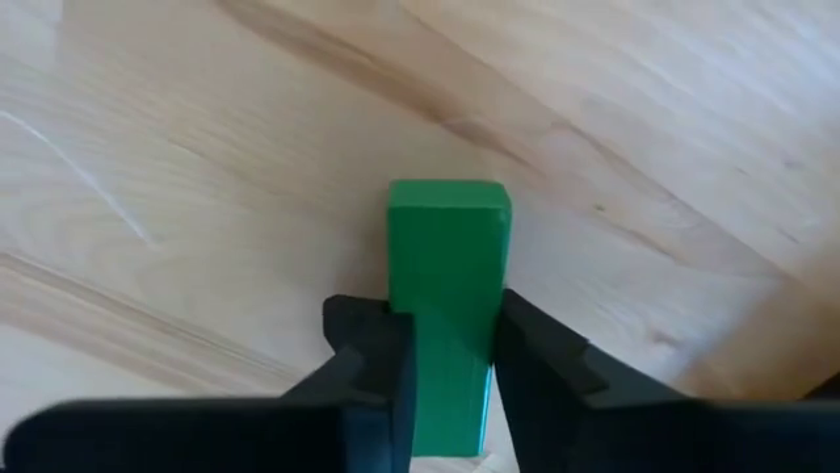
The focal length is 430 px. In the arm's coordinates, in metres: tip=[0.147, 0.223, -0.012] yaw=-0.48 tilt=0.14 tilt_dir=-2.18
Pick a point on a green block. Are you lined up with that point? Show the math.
Green block: pixel (446, 264)
Spot straight below the gripper: (460, 310)
Error right in the image ~ -0.004 m
Error up in the image ~ 0.024 m
Image right, in the arm's axes = (cos(yaw), sin(yaw)) = (cos(-0.48), sin(-0.48)) = (0.887, -0.462)
Image up, in the arm's axes = (-sin(yaw), cos(yaw)) = (0.462, 0.887)
Move = error right * image right + error up * image up = -0.004 * (0.887, -0.462) + 0.024 * (0.462, 0.887) = (0.008, 0.023) m
Goal = tip + move = (0.147, 0.223) + (0.008, 0.023) = (0.155, 0.246) m
Length of the move = sqrt(0.008**2 + 0.023**2) = 0.024 m
Lined up (within 0.02 m)? 0.024 >= 0.02, so no
